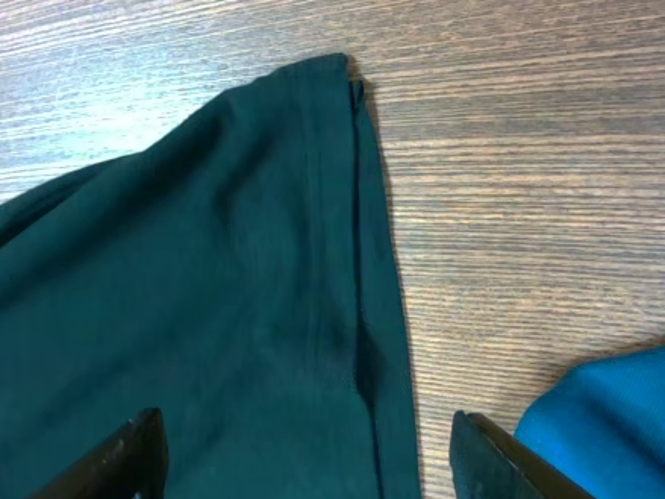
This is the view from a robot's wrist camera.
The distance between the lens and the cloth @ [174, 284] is 215 millimeters.
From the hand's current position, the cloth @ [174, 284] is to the left.
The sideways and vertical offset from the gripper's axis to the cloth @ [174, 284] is 64 millimeters left and 31 millimeters down.
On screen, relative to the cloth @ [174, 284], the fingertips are lower.
